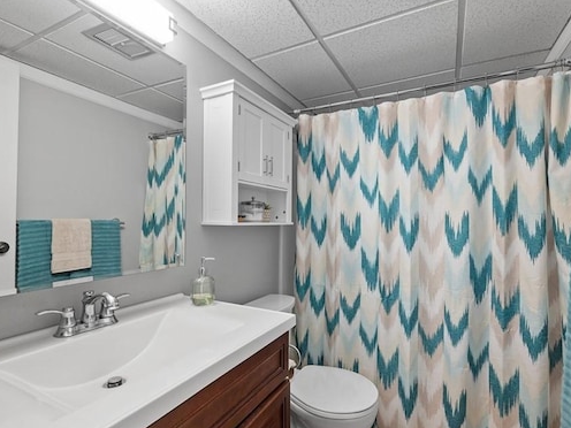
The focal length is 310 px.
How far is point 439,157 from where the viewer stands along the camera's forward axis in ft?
5.49

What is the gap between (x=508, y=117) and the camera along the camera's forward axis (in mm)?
1526

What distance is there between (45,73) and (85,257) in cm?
59

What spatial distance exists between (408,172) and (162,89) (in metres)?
1.32

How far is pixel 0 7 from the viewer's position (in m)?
0.90

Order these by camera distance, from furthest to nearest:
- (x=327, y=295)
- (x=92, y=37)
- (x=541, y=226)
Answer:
1. (x=327, y=295)
2. (x=541, y=226)
3. (x=92, y=37)

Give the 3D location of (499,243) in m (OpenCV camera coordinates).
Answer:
(1.10, 0.15, 1.51)

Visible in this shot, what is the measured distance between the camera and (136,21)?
1202 millimetres

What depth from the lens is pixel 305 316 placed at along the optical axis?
2.06m

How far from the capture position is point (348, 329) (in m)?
1.91

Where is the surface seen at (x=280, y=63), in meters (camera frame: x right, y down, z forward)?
(-0.03, -0.90, 1.87)

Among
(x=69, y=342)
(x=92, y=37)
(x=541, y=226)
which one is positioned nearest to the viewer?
(x=69, y=342)

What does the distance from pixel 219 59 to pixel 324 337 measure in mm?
1786

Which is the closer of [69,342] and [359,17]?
[69,342]

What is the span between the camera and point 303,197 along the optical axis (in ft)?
6.83

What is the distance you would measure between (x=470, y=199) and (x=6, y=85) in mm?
1903

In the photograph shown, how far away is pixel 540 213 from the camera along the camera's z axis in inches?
56.4

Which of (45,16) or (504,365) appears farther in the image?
(504,365)

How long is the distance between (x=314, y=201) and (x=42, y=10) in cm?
151

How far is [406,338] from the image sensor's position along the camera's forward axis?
1692mm

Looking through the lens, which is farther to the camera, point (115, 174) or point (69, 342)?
point (115, 174)

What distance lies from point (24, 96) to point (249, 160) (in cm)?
89

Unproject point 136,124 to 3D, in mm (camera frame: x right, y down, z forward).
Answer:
(-578, -345, 1226)
